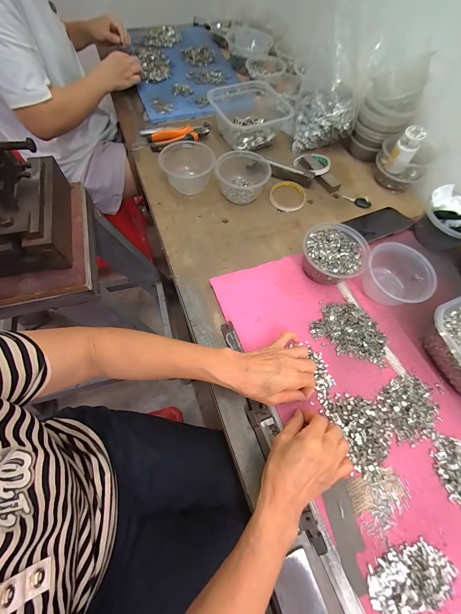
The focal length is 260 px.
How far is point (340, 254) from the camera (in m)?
0.443
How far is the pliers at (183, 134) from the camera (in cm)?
63.7
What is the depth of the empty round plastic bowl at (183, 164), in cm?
56.6
